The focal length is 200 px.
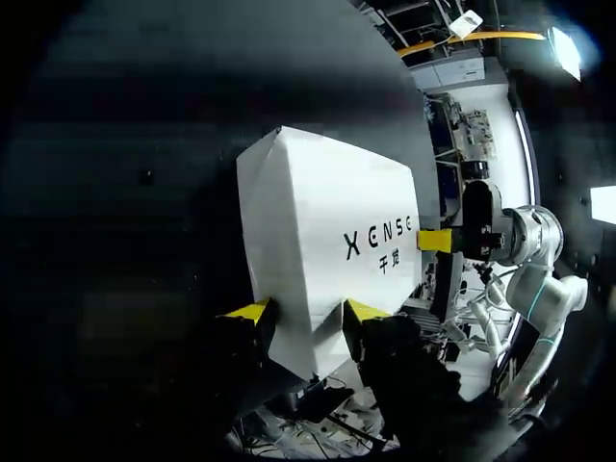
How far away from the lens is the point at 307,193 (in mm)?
92

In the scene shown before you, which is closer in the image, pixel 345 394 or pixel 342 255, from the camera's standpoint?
pixel 342 255

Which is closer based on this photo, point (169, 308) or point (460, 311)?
point (169, 308)

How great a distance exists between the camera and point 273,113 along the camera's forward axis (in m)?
0.13

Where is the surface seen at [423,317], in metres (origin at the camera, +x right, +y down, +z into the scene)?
(1.060, 0.845, 1.531)

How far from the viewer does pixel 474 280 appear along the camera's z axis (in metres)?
3.01

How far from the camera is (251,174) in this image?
10.0 cm

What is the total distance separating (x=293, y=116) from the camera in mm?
142

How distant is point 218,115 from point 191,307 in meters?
0.11

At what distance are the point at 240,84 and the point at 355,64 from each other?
0.21m

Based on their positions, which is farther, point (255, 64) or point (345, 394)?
point (345, 394)

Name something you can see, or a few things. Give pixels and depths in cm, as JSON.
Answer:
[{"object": "box", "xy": [327, 232], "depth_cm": 10.0}]

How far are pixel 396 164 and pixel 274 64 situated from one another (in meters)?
0.14

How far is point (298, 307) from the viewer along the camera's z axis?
0.09 meters

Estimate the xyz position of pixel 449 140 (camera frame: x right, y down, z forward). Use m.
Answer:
(2.913, -1.786, 3.202)

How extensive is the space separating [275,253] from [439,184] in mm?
4495

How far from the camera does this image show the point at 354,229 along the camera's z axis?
11.6cm

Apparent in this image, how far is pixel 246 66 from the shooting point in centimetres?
11.1
